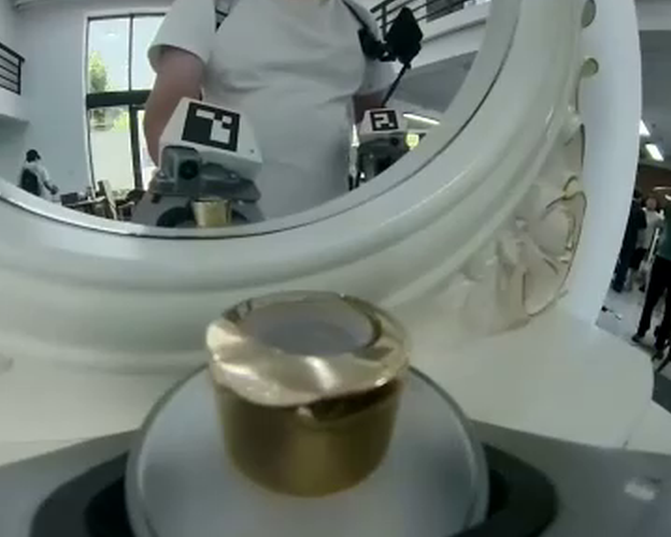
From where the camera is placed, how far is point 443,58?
9.689 feet

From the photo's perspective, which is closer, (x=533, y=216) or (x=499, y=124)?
(x=499, y=124)

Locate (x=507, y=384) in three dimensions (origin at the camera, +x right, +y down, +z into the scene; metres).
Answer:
(0.128, 0.082, 0.185)

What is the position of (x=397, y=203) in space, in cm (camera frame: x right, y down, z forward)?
(3.3, -3.4, 14.8)

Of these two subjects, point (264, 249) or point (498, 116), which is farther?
point (498, 116)

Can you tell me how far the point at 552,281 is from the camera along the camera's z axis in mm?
245

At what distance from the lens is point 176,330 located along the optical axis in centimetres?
9.6

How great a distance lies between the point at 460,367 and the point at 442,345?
0.077ft

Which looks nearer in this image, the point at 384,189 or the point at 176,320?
the point at 176,320

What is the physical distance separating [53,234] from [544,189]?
0.304 m

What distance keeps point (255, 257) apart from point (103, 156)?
421.6 centimetres

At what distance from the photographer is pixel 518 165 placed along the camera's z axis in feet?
0.531

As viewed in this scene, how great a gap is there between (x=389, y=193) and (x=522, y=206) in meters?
0.115

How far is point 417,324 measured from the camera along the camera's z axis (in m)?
0.177

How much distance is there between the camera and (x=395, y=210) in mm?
143

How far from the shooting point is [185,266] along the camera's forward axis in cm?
10.0

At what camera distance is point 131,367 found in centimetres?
9.2

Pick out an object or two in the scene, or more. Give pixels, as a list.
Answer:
- small bottle (301, 530)
